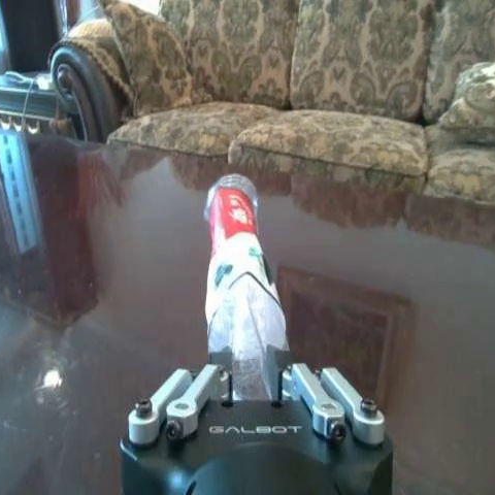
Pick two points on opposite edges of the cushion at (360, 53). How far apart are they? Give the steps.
True span ≈ 52.2 cm
Edges: (295, 47), (426, 60)
Apparent span = √((426 − 295)² + (60 − 47)²) = 132 px
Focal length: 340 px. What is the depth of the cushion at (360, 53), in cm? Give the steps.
Distance = focal length × true span ÷ apparent span = 340 × 52.2 ÷ 132 = 134.5 cm
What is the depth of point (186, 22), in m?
1.673
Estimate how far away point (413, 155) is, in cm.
90.7
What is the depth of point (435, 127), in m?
1.231
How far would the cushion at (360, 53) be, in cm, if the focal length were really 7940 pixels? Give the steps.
Distance = focal length × true span ÷ apparent span = 7940 × 52.2 ÷ 132 = 3139.9 cm
